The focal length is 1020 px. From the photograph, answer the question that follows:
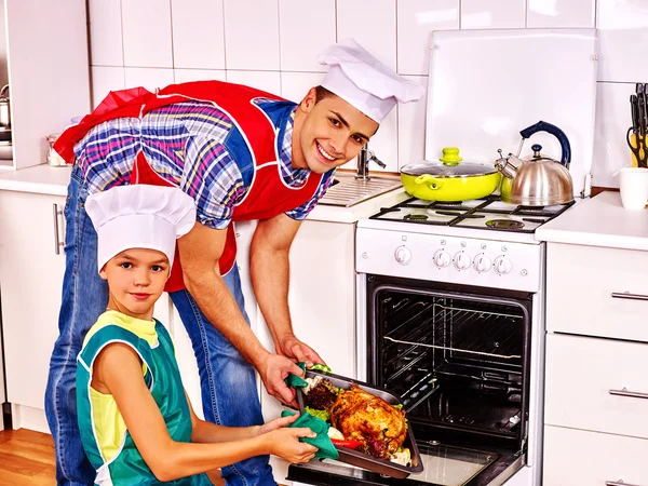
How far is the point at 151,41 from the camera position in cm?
354

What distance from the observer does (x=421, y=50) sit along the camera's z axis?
10.1 ft

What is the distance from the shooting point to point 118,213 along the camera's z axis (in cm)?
180

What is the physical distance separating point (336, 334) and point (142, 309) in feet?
3.33

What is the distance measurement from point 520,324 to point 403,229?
0.51 meters

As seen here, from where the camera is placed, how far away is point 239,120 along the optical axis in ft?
6.75

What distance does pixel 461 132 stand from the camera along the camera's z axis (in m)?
3.02

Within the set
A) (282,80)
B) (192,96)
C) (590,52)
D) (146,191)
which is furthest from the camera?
(282,80)

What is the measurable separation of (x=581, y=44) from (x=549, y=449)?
1.11 meters

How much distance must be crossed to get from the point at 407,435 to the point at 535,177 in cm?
94

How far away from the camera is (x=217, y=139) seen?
2033 millimetres

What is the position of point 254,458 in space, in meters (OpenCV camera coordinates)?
(-0.17, 0.52, 2.46)

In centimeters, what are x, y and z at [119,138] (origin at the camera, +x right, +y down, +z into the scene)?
(-45, -23, 223)

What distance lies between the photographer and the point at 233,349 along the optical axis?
94.4 inches

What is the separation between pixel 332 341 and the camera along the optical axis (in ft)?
9.14

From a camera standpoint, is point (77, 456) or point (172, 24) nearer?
point (77, 456)

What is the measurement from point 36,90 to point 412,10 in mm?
1284

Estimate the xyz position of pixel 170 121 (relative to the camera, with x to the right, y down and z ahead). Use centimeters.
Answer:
(-32, -26, 215)

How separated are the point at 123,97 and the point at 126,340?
2.34 ft

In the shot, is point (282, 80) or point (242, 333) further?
point (282, 80)

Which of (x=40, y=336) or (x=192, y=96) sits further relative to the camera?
(x=40, y=336)

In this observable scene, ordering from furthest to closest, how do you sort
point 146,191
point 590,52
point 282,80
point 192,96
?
point 282,80 > point 590,52 > point 192,96 > point 146,191

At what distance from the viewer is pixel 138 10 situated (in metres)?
3.54
